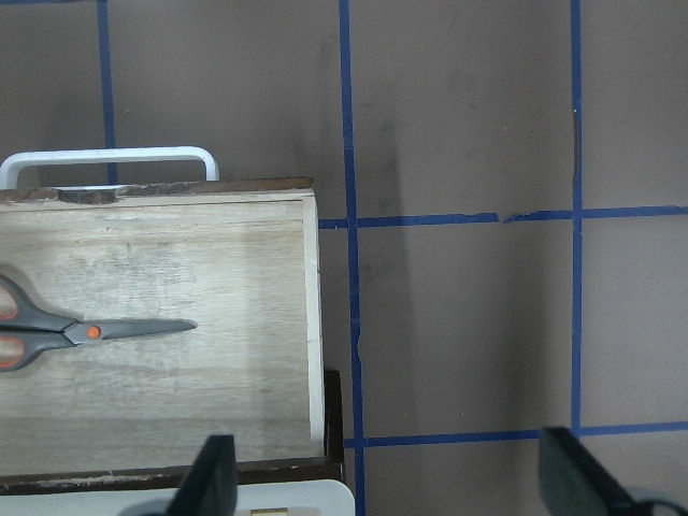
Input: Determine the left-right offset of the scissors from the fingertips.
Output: Left: 26.6 cm.
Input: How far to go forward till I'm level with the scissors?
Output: 23.6 cm.
